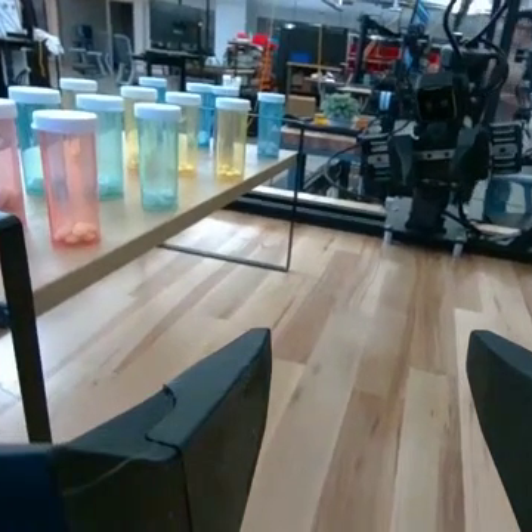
For this image, determine the depth of the green plant.
Close to 75.5 inches.
Longest side of the pink bottle located at (64,127) — how long?
around 2.4 inches
